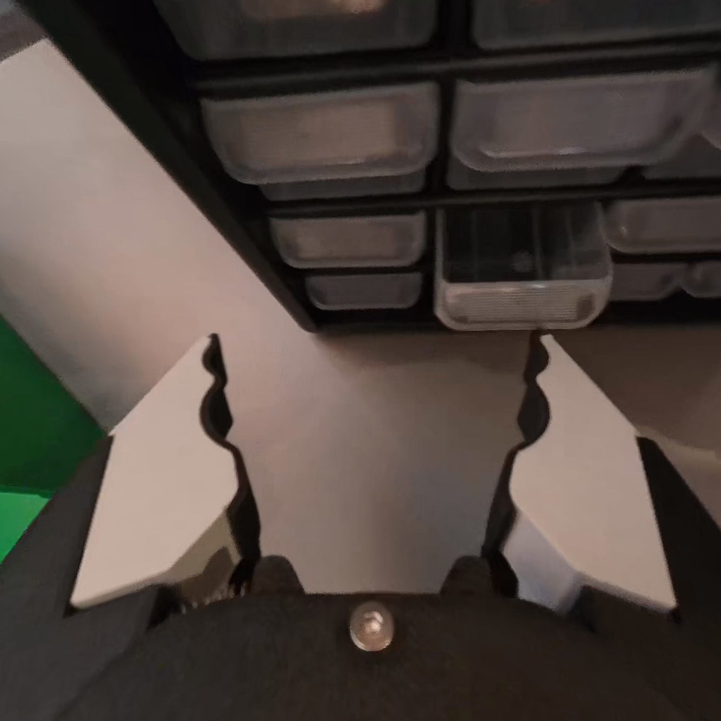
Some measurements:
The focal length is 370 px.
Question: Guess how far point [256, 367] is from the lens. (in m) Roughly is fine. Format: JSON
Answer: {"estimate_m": 0.24}

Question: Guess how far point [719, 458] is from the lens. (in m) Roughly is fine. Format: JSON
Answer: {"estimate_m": 0.20}

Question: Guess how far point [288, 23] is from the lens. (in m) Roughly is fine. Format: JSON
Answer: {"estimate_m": 0.07}

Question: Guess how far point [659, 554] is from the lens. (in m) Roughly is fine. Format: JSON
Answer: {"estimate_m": 0.06}

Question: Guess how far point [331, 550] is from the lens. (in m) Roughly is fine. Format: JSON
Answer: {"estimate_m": 0.21}

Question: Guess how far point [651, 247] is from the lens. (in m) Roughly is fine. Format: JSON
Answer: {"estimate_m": 0.13}

